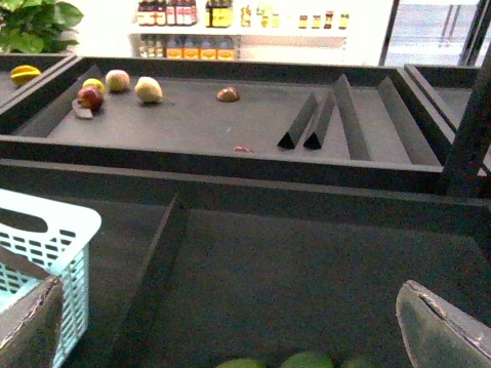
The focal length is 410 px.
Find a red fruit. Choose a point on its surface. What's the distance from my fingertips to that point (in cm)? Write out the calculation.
Where the fingertips would meet: at (228, 293), depth ≈ 10.0 cm
Red fruit: at (89, 96), depth ≈ 126.6 cm
Forward = object depth - fingertip depth = 126.6 - 10.0 = 116.6 cm
Right of the fingertips ≈ -33.8 cm
Down from the fingertips ≈ -34.8 cm
Total distance = √(forward² + right² + down²) = √(116.6² + (-33.8)² + (-34.8)²) = 126.3 cm
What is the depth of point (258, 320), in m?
0.598
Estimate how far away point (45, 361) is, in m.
0.091
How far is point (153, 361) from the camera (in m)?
0.539
